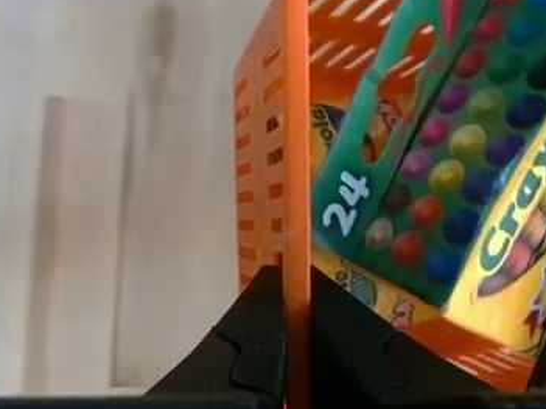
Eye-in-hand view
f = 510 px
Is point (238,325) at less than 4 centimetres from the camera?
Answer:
No.
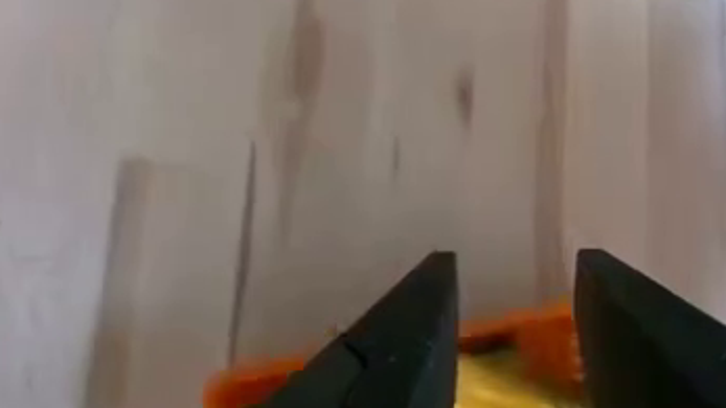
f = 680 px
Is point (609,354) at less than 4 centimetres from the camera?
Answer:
No.
